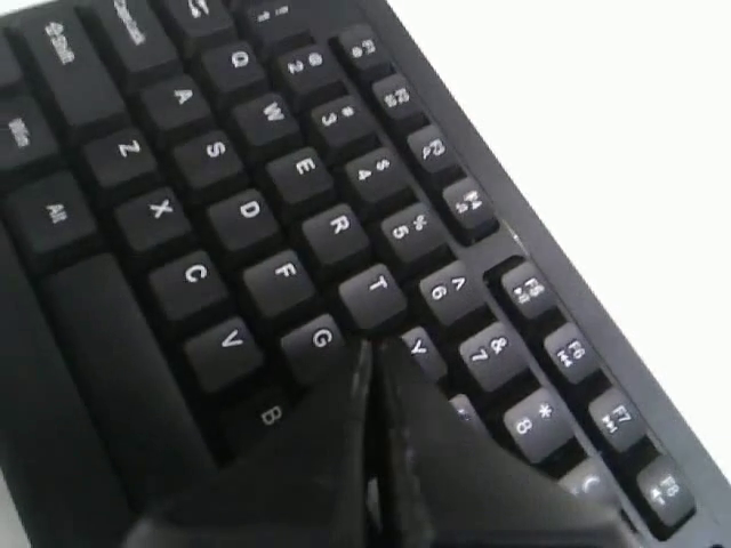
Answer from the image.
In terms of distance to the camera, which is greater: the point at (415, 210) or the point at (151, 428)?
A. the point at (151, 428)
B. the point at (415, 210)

B

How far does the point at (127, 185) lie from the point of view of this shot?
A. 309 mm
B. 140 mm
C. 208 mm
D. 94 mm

B

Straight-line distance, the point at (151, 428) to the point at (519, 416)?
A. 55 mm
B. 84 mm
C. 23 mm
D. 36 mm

B

